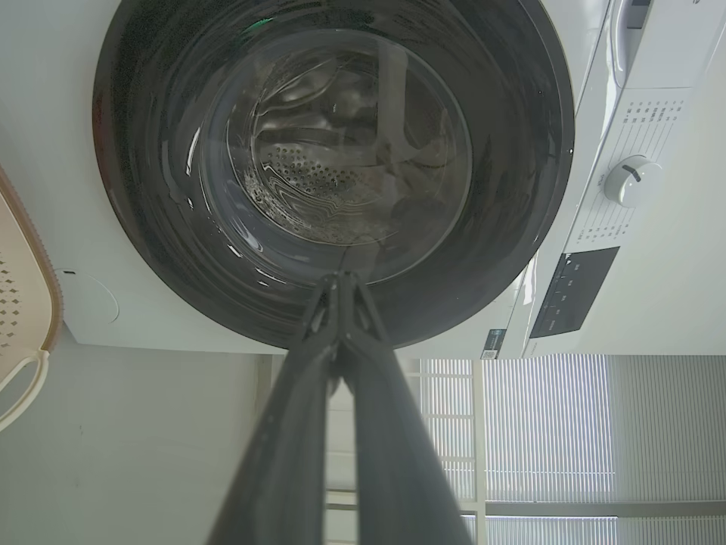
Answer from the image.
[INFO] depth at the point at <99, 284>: 52.9 cm.
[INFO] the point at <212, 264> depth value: 46.7 cm.
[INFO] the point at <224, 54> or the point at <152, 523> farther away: The point at <152, 523>.
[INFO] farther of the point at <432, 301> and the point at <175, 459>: The point at <175, 459>.
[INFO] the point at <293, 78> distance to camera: 40.6 cm.
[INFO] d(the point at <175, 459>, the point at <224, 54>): 105.6 cm.
